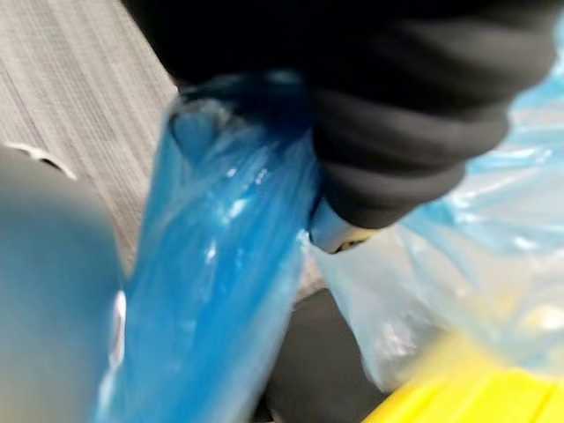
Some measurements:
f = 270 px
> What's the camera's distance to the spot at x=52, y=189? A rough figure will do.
Approx. 16 cm
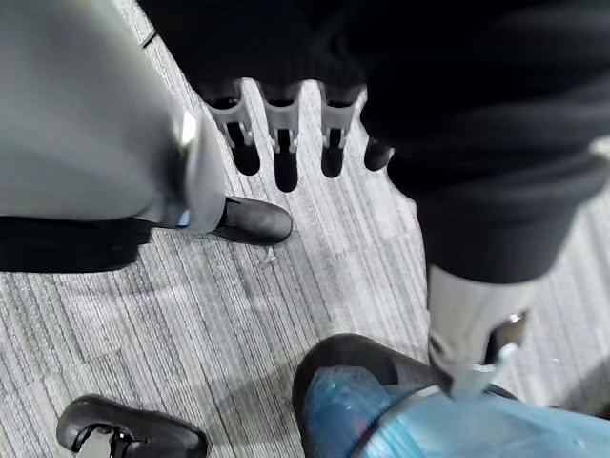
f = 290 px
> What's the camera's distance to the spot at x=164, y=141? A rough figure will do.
Approx. 17 cm
